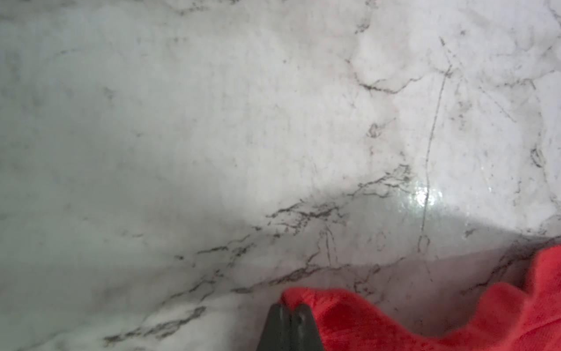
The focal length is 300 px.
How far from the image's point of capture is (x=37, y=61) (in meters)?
0.082

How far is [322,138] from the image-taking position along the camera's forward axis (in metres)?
0.115

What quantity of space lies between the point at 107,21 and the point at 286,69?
59 millimetres

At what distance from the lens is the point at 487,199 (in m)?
0.149

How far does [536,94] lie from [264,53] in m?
0.152

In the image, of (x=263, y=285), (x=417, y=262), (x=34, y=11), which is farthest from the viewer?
(x=417, y=262)

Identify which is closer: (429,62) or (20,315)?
(20,315)

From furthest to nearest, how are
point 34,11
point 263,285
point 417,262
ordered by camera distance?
point 417,262 > point 263,285 > point 34,11

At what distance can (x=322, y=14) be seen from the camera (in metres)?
0.109

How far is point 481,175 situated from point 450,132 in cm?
2.9

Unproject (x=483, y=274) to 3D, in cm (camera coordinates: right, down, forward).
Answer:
(10.4, 4.7, 15.4)

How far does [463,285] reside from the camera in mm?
150

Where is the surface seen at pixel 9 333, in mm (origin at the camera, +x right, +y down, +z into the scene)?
(-76, 41, 88)

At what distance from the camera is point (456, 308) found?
0.149 m

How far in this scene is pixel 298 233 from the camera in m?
0.116

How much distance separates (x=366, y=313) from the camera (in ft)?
0.390

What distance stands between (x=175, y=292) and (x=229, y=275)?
0.061 feet

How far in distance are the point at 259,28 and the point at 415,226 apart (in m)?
0.104

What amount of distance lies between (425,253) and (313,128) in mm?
78

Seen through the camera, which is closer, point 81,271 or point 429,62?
point 81,271

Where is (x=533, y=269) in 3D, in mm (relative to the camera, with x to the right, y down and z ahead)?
(131, 45, 155)

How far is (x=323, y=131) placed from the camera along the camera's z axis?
0.115 meters

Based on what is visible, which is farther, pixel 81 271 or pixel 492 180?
pixel 492 180
